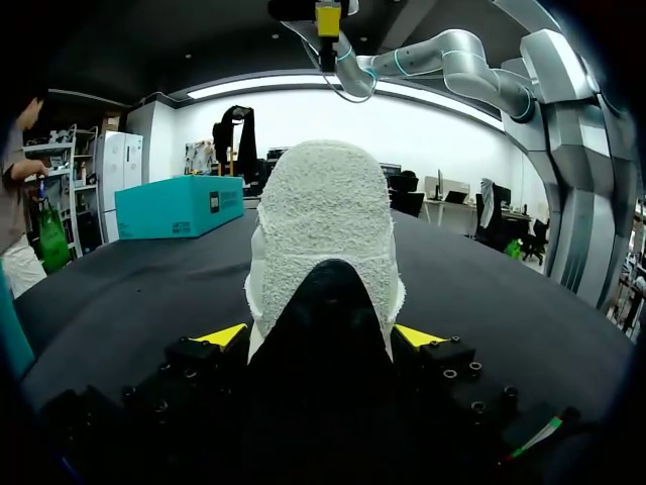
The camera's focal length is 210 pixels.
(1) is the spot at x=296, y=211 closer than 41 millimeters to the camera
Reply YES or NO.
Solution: NO
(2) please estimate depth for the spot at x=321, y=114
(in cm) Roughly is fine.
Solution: 280 centimeters
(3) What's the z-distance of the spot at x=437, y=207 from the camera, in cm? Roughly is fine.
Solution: 294 centimeters
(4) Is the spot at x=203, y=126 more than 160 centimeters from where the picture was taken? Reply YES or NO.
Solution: YES
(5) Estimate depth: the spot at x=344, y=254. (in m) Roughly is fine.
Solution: 0.09 meters
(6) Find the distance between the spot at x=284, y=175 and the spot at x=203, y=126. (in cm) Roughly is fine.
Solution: 388 centimeters
